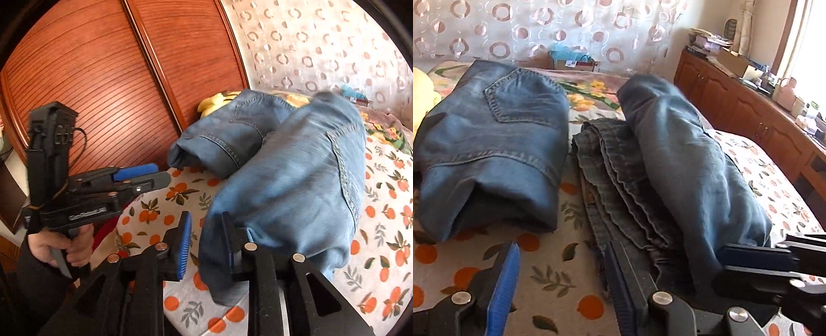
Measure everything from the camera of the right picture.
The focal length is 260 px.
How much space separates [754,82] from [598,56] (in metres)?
1.251

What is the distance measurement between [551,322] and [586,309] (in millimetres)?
29

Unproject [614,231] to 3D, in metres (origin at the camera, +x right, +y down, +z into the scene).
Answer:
(-0.003, 0.053, 0.217)

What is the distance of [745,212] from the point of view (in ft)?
0.560

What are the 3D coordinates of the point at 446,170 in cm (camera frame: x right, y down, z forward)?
(-12.0, 0.0, 15.4)

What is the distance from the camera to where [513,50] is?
1725 mm

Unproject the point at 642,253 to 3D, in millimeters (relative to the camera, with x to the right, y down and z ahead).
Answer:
(20, 66, 198)

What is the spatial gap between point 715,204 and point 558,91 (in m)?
0.265

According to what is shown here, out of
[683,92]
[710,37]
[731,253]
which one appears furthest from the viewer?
[683,92]

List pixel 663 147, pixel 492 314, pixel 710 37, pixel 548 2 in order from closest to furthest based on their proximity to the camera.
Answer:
pixel 492 314
pixel 663 147
pixel 548 2
pixel 710 37

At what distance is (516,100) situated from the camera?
29.4 cm

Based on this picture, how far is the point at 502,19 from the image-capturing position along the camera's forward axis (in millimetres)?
1548

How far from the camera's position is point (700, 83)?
2.052m

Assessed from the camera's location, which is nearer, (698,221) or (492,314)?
(492,314)

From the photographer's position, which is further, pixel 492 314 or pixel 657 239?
pixel 657 239

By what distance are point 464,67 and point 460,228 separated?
3.840ft

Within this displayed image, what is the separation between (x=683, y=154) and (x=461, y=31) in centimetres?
199.6

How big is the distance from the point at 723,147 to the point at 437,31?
199.7cm

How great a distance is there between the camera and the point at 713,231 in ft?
0.526

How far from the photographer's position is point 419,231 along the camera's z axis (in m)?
0.169

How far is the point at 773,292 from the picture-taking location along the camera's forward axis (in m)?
0.106

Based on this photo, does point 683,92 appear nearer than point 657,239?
No

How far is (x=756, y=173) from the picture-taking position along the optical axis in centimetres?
44.8
